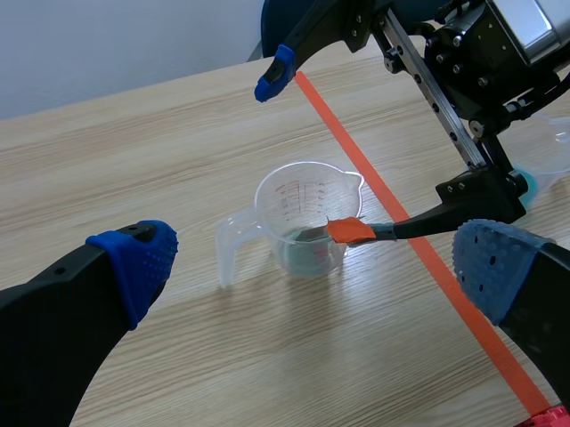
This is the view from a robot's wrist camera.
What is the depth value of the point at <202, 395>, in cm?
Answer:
29.5 cm
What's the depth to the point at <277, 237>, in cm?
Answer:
29.7 cm
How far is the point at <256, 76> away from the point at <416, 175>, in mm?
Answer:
311 mm
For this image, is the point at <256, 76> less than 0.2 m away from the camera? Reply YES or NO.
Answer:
NO
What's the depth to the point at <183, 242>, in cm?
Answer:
38.6 cm
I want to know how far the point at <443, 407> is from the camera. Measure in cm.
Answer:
28.2 cm
